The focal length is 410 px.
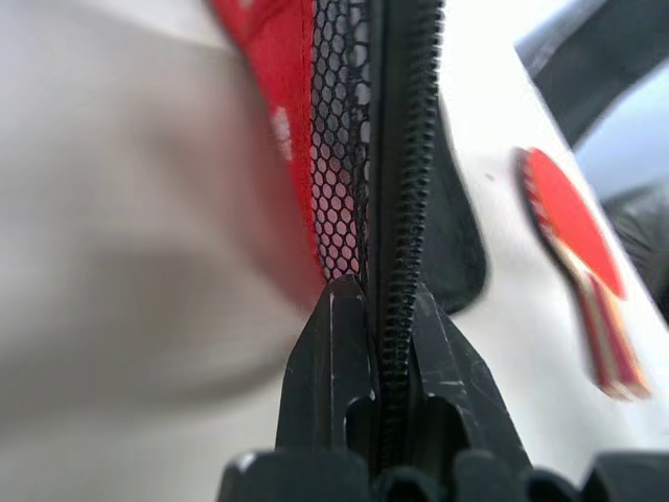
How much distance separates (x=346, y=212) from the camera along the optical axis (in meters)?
0.10

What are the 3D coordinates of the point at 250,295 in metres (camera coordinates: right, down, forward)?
(-0.028, 0.014, 0.138)

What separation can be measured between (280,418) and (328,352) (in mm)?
12

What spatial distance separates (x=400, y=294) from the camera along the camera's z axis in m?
0.06

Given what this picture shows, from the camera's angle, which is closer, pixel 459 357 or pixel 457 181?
pixel 459 357

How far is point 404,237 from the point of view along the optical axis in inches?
2.42

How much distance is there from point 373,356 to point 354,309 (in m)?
0.01

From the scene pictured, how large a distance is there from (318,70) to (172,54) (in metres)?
0.10

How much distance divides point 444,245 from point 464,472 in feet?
0.62

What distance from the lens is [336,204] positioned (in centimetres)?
10.2

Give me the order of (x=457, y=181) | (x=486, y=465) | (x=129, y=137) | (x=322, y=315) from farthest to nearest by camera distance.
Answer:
(x=457, y=181) > (x=129, y=137) > (x=322, y=315) > (x=486, y=465)

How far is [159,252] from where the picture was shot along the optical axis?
0.414 feet

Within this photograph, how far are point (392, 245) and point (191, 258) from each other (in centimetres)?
8.9

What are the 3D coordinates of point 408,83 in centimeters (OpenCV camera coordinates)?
(1.1, -2.6, 6.3)

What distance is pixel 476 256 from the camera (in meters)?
0.25

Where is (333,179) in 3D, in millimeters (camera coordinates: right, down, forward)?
(0, -18, 100)

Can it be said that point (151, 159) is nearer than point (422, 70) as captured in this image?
No

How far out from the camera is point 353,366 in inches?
2.48

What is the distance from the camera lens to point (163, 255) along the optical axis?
0.13m

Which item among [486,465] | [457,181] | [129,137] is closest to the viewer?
[486,465]

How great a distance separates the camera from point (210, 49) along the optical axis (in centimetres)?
17.8

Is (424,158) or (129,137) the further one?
(129,137)

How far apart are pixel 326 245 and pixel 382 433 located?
5.6cm
